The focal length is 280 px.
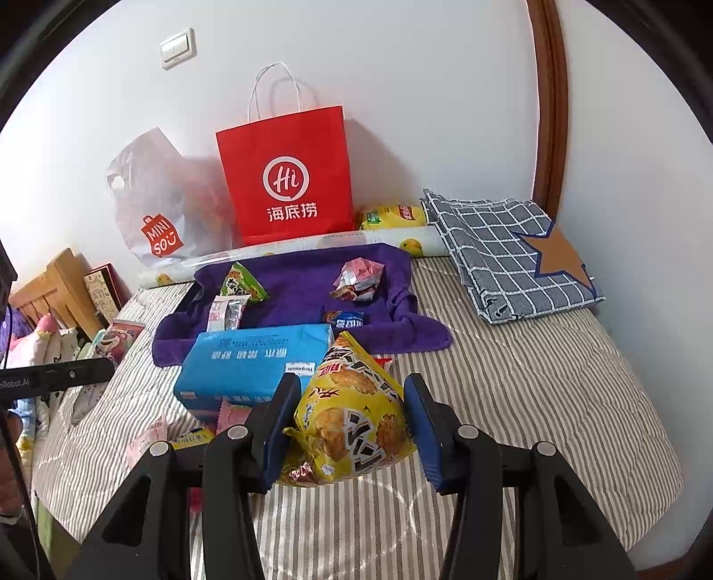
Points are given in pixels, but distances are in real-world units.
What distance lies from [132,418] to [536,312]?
0.549 metres

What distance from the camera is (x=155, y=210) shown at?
1.328 ft

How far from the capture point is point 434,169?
1.713ft

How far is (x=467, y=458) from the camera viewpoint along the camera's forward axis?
67 millimetres

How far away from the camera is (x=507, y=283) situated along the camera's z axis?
34.5 centimetres

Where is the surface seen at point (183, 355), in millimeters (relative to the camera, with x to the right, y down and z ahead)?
(-213, 57, 298)

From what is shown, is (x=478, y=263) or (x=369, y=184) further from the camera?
(x=369, y=184)

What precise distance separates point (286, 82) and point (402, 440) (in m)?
0.596

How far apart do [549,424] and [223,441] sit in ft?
0.930

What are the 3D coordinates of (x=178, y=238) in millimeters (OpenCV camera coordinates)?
(-344, -143, 454)

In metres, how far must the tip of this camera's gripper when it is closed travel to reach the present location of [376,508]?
0.132

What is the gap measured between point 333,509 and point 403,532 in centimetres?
5.9

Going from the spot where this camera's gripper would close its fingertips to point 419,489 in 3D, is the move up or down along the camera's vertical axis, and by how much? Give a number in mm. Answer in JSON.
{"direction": "down", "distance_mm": 110}

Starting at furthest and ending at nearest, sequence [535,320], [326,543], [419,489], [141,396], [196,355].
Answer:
[535,320], [141,396], [196,355], [419,489], [326,543]

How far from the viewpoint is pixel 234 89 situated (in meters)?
0.385

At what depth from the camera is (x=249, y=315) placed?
0.381m

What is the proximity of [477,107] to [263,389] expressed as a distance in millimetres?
633

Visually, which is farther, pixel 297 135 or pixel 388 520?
pixel 297 135

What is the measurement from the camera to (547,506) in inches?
1.63

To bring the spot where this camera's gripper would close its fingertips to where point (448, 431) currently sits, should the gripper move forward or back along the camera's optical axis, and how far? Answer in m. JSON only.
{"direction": "back", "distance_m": 0.051}

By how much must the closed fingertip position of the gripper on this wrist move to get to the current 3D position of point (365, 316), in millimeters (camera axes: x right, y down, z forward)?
(17, -29, 227)

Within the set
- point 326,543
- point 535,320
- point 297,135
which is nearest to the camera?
point 326,543

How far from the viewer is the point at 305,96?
1.364 feet

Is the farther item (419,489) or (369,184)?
(369,184)

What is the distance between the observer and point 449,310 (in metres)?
0.360

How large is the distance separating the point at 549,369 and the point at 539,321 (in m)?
0.089

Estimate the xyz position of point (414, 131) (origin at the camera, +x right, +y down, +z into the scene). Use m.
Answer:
(0.128, -0.366, 0.469)
